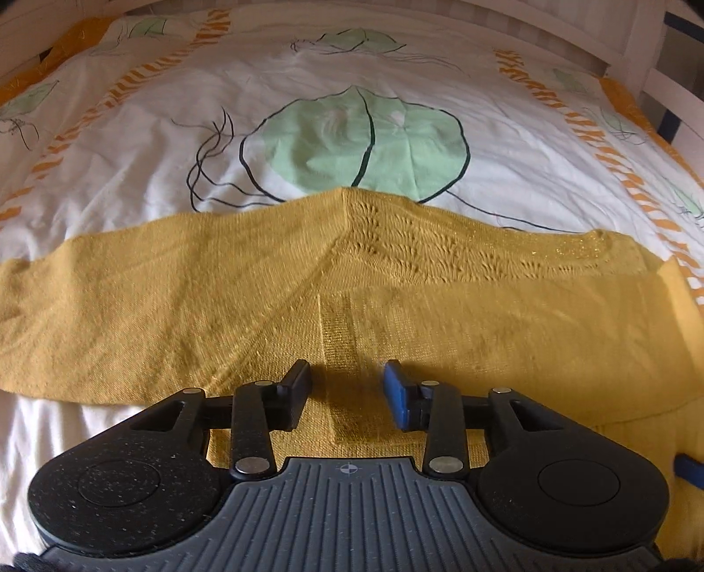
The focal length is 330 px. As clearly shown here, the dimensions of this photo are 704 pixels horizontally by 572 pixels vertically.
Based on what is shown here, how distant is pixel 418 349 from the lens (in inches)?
6.01

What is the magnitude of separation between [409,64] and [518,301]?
52.2cm

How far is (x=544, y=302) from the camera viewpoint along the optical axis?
0.174 m

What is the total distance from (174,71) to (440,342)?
0.627 meters

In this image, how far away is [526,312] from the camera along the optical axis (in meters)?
0.168

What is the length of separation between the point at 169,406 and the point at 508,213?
0.256 meters

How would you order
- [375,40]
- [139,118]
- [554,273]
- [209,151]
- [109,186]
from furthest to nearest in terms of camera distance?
[375,40], [139,118], [209,151], [109,186], [554,273]

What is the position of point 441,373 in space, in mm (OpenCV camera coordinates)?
(43, 37, 146)

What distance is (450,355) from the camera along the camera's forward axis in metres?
0.151

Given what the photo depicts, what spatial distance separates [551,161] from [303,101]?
304mm

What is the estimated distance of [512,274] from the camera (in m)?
0.190

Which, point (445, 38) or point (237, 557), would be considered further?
point (445, 38)

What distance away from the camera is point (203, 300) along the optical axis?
164 mm

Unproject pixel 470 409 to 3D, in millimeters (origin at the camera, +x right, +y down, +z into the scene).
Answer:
(37, 35, 90)

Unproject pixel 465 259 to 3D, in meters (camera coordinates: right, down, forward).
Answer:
(0.074, -0.022, 0.196)

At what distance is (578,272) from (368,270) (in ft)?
0.502

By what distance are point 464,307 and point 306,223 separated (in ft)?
0.367

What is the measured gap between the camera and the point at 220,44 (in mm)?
565

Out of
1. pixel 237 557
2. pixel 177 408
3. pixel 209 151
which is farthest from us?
pixel 209 151

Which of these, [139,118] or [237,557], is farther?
[139,118]

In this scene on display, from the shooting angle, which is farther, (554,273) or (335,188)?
(335,188)

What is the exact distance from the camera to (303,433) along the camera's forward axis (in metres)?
0.130

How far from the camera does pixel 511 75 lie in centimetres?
59.0
